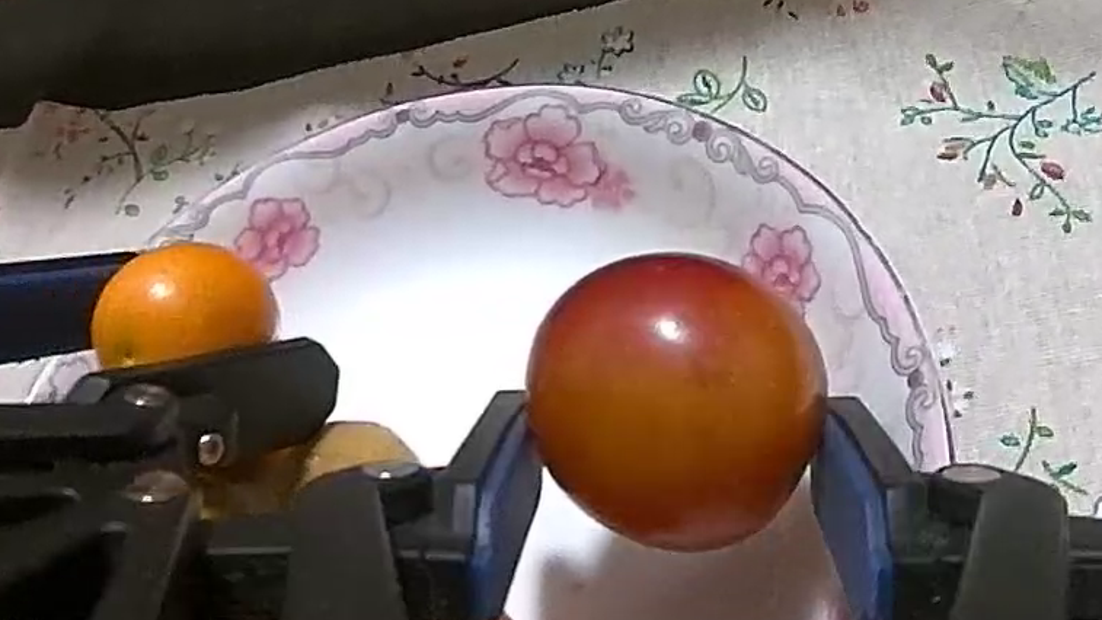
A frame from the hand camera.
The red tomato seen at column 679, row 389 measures 3.7 cm across.
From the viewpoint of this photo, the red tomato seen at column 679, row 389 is 12.3 cm away.
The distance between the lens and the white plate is 23.3 cm.
